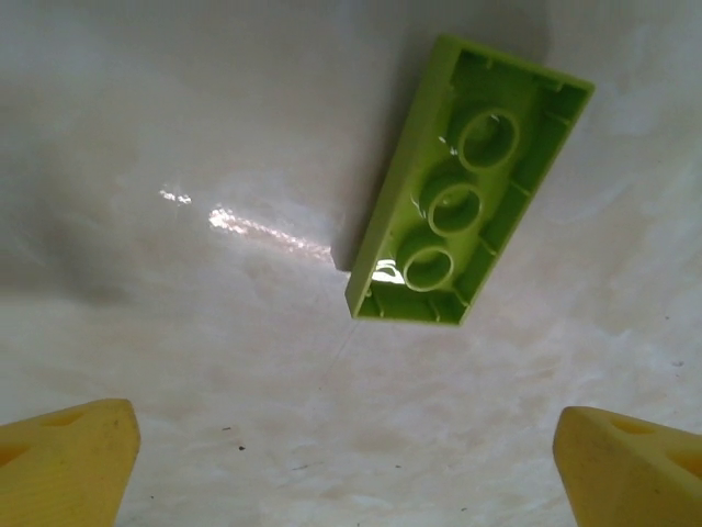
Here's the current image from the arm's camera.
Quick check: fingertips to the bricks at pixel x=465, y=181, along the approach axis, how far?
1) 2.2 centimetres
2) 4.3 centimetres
1) 2.2 centimetres
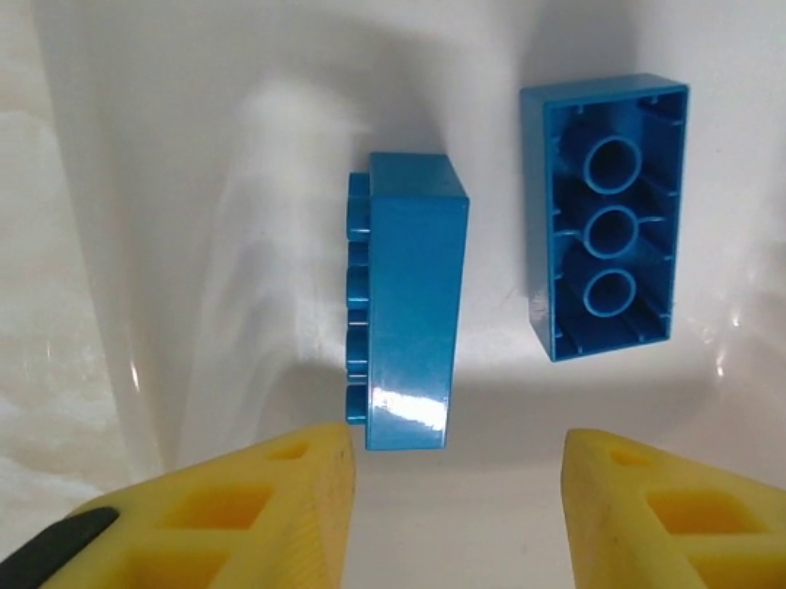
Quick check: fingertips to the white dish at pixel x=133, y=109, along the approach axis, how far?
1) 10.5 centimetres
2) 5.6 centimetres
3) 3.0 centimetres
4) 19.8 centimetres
2) 5.6 centimetres
